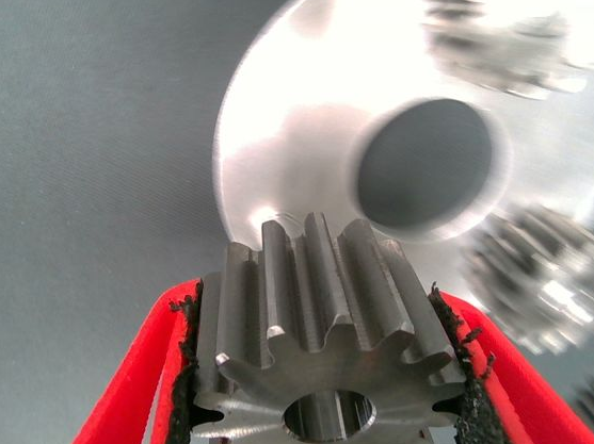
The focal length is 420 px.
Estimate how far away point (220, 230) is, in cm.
15.1
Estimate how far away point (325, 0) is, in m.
0.114
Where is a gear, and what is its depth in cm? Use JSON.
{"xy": [324, 348], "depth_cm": 6.6}
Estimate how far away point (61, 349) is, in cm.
17.4
